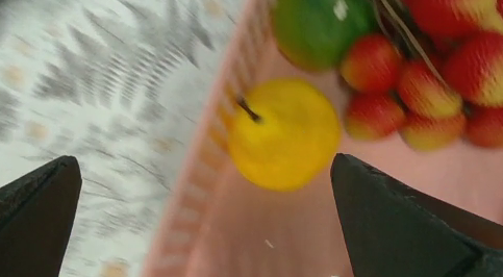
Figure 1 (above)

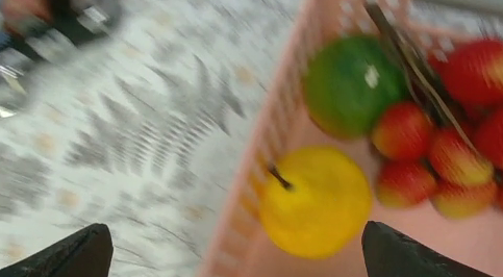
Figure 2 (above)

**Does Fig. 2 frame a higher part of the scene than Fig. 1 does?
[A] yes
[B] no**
[A] yes

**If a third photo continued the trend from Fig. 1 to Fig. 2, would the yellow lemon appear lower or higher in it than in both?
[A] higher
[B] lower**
[B] lower

